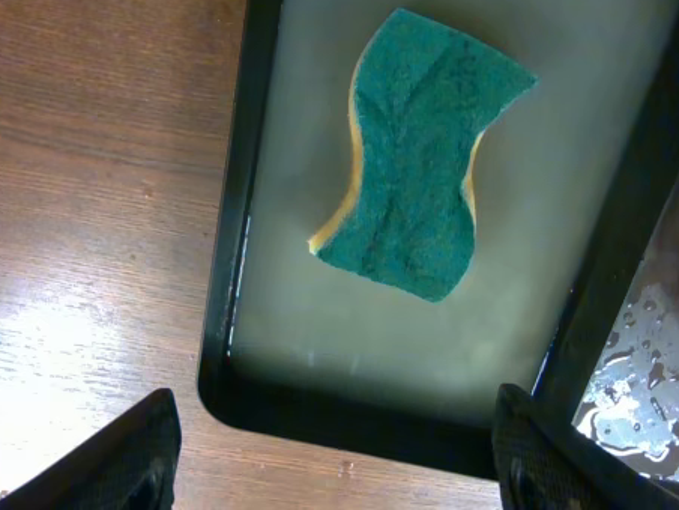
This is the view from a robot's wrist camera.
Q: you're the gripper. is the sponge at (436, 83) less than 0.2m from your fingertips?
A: yes
